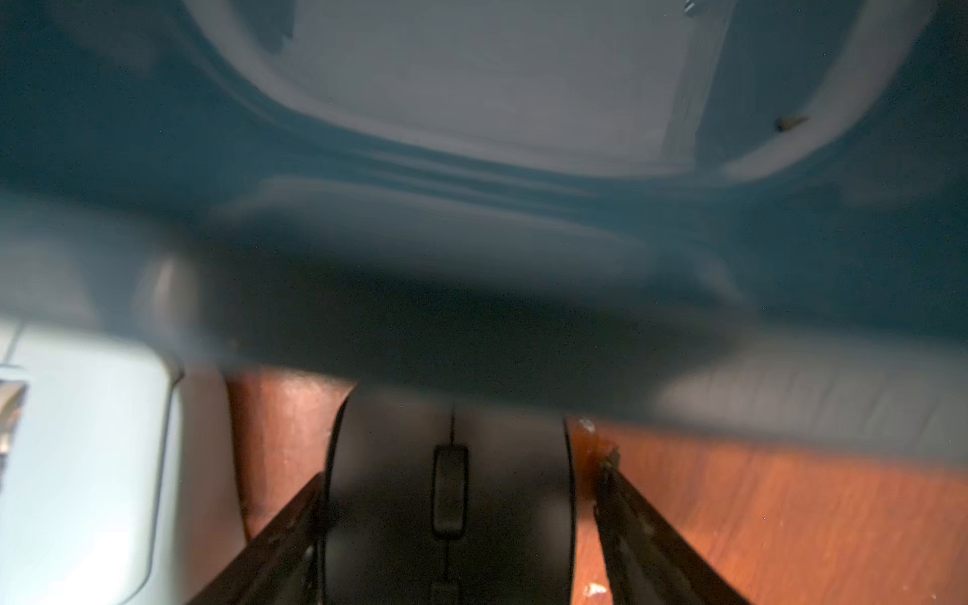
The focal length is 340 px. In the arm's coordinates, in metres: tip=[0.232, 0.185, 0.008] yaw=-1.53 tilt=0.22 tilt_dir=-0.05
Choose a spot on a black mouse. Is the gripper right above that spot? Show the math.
Black mouse: pixel (448, 490)
Spot straight below the gripper: (475, 493)
Offset right in the image ≈ -0.005 m
Offset up in the image ≈ 0.020 m
Image right, in the arm's axes = (cos(yaw), sin(yaw)) = (cos(-1.53), sin(-1.53)) = (0.041, -0.999)
Image up, in the arm's axes = (-sin(yaw), cos(yaw)) = (0.999, 0.041)
Move = offset right × image right + offset up × image up = -0.005 × (0.041, -0.999) + 0.020 × (0.999, 0.041) = (0.020, 0.006) m
Goal = tip + move = (0.232, 0.185) + (0.020, 0.006) = (0.252, 0.191) m
Distance to move = √(0.020² + 0.006²) = 0.021 m
Lined up (within 0.02 m)? 0.021 ≥ 0.02, so no
